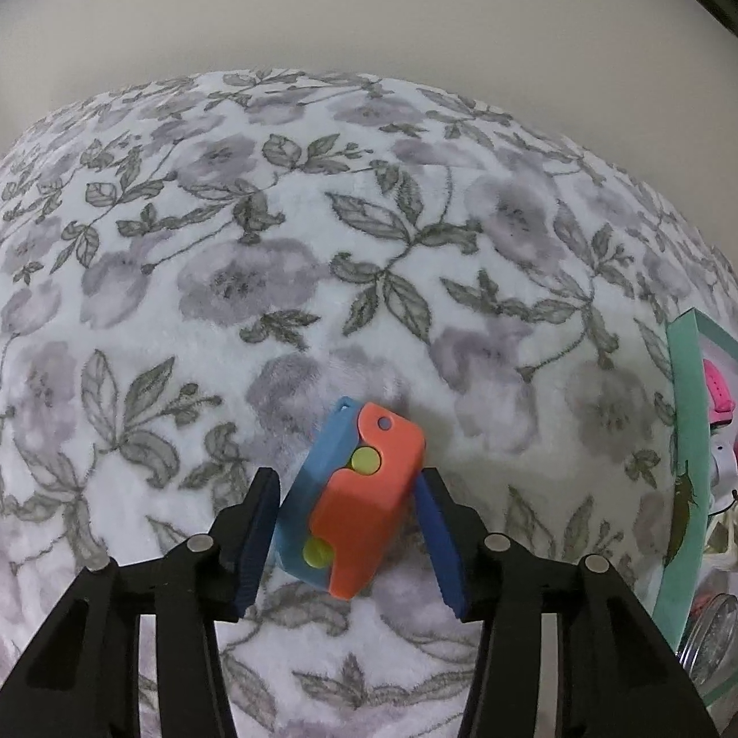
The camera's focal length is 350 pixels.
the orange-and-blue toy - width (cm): 4.0
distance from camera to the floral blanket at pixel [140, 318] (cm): 16.0
